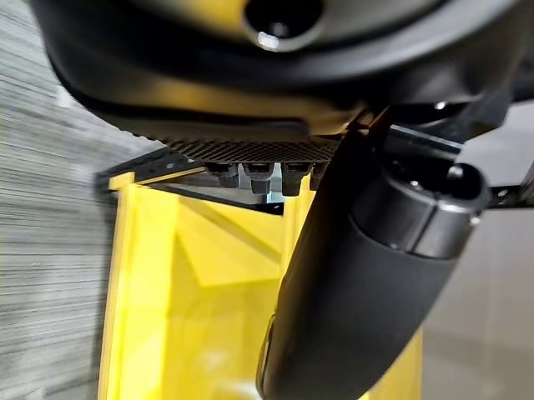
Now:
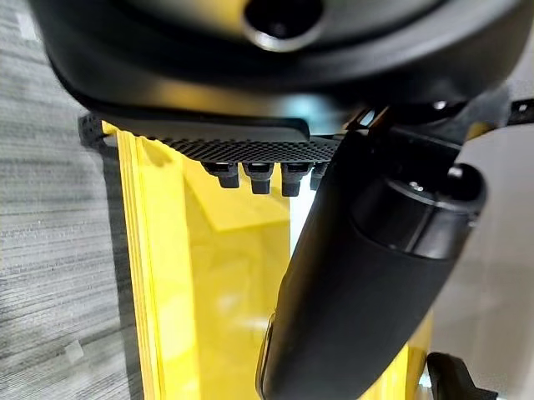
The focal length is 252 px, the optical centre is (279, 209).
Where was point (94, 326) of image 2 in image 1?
[62, 375]
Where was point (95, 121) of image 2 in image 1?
[107, 177]
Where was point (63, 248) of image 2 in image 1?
[50, 291]
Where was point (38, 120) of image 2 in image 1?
[57, 172]
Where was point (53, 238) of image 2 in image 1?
[43, 281]
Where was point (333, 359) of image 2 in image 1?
on the gripper
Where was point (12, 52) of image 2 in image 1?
[47, 115]
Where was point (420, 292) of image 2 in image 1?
on the gripper
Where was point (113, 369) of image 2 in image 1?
out of view
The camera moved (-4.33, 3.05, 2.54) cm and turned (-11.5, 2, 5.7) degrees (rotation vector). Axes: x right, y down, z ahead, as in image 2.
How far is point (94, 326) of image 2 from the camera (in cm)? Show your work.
Match in image 1: (62, 375)
Lens distortion: small
Without the rotation = (62, 375) rotated by (11.5, -2, -5.7) degrees = (85, 332)
Shift in x = 85 − 94 = -9 px, too small to triangulate
Depth by eye ≈ 51.1 cm
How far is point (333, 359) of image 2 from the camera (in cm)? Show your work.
Match in image 1: it moves with the camera, so can't triangulate
Depth by eye ≈ 8.3 cm
